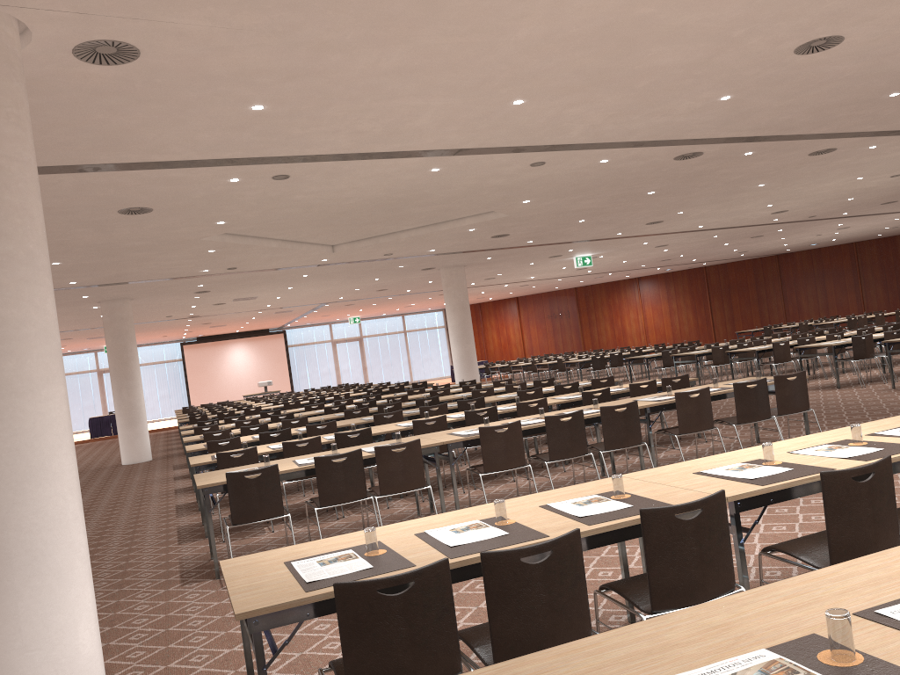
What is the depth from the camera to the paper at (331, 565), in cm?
341.5
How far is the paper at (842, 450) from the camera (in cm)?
440.6
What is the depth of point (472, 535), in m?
3.671
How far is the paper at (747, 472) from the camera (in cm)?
420.7
